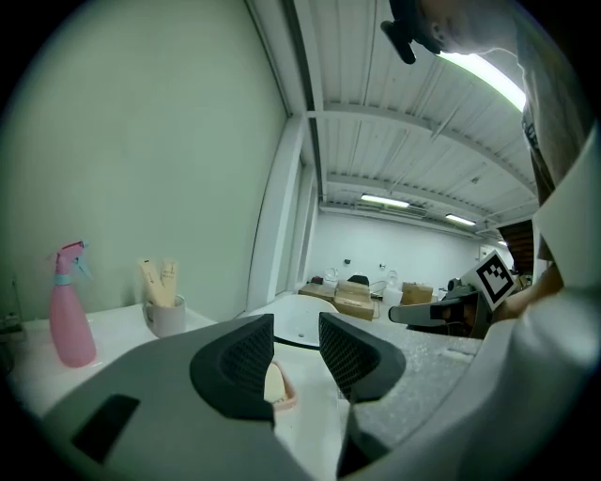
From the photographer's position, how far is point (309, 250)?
336.3cm

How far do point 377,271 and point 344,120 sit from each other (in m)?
4.202

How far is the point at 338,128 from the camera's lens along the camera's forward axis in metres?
1.834

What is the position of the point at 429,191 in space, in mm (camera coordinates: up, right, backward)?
(1264, 3235, -2717)

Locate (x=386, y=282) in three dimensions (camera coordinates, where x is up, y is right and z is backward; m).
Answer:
(-1.332, 2.796, -4.115)

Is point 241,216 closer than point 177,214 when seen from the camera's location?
No

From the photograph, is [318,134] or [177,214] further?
[318,134]

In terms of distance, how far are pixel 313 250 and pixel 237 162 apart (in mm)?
4002

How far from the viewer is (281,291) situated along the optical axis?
2.005 m

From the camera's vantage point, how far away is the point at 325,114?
4.684 feet

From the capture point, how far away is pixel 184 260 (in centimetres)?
55.9

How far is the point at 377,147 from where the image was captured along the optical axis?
80.01 inches

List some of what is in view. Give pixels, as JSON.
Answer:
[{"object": "soap", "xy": [274, 383]}]

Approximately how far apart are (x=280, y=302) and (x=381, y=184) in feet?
10.776

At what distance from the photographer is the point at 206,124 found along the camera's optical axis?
50.2cm

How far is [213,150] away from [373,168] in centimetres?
304.2

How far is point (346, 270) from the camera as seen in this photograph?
4402 mm

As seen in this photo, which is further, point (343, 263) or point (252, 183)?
point (343, 263)
